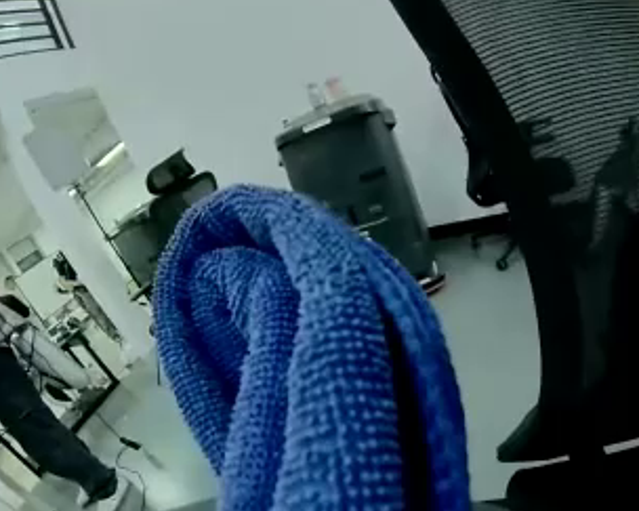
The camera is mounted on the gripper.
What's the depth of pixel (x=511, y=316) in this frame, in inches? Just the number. 51.1
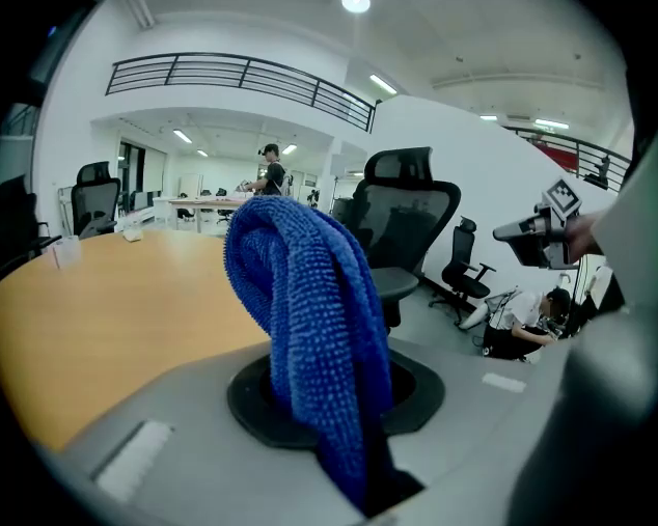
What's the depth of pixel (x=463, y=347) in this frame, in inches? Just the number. 45.3
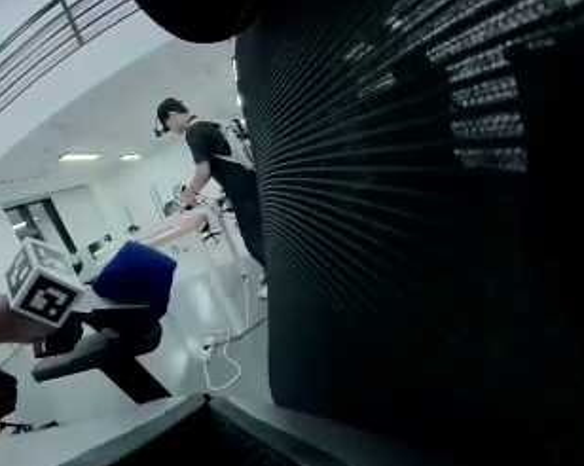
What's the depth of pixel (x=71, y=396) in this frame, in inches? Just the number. 56.7
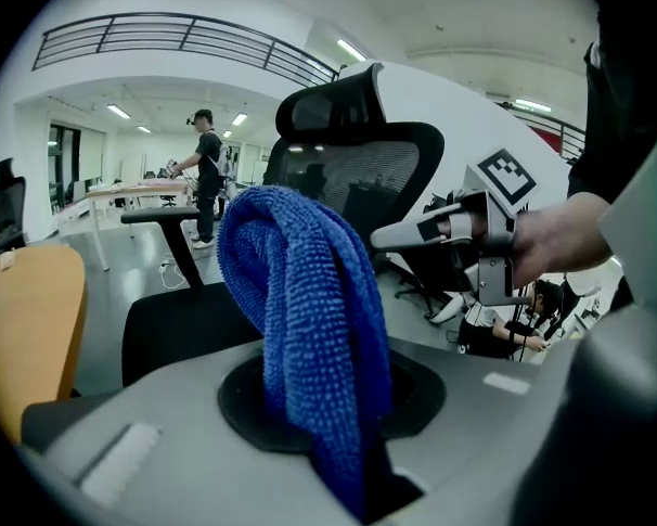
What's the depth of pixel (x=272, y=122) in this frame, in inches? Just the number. 127.6
